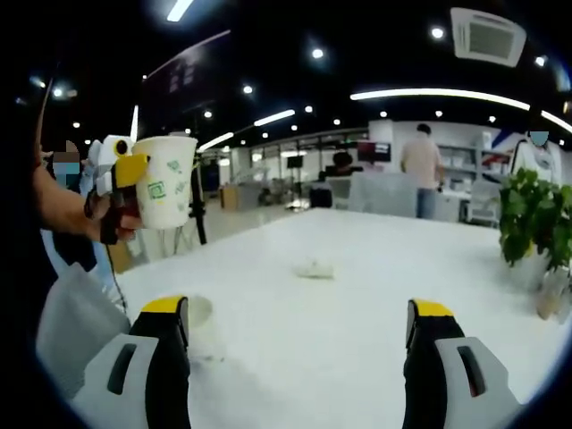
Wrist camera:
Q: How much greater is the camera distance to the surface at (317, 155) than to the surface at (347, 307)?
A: Approximately 18.1 feet.
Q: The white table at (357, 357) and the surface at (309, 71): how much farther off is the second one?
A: About 7.8 feet further away.
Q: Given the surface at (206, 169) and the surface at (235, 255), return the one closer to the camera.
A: It's the surface at (235, 255).
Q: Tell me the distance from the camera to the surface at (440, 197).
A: It's roughly 6.8 feet from the lens.
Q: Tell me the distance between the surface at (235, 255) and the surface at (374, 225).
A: Approximately 2.1 feet.
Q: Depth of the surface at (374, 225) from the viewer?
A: It's 2.8 feet away.
